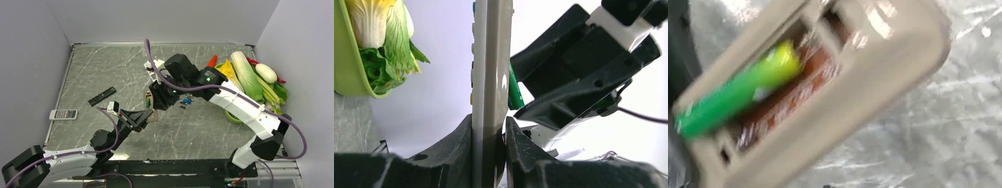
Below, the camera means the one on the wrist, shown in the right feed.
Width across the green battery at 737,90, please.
1.1 cm.
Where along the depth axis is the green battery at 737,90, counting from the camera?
15.1 cm.
